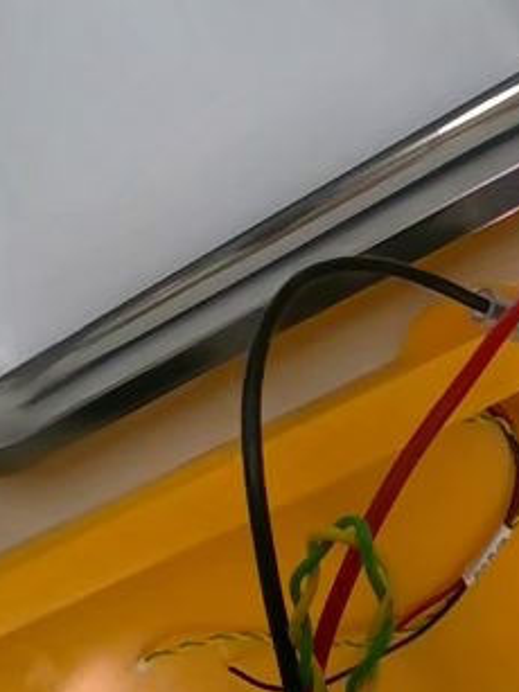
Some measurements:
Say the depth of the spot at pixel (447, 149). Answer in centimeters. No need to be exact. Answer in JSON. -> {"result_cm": 24}
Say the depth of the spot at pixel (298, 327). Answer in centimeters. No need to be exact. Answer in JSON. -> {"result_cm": 27}
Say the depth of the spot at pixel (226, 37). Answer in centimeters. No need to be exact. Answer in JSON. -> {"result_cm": 25}
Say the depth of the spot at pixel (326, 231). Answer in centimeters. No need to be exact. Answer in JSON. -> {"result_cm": 25}
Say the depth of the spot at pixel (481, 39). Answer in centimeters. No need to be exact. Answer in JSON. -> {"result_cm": 24}
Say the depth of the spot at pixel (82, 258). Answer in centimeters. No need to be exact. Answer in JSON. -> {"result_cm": 27}
